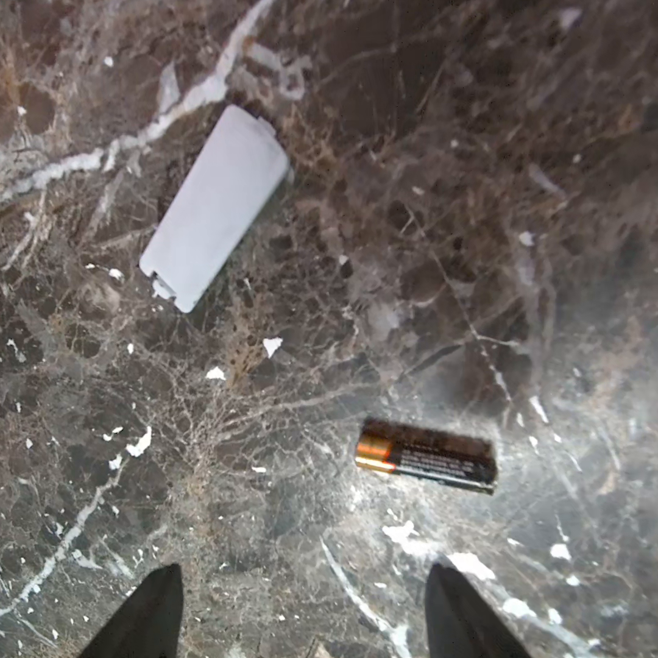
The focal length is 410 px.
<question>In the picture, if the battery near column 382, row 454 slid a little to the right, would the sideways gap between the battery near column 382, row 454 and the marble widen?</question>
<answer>No</answer>
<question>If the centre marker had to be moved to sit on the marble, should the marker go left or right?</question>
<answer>Right</answer>
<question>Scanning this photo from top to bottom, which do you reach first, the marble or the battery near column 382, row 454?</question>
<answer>The marble</answer>
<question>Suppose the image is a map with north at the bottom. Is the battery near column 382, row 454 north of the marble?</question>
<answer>Yes</answer>
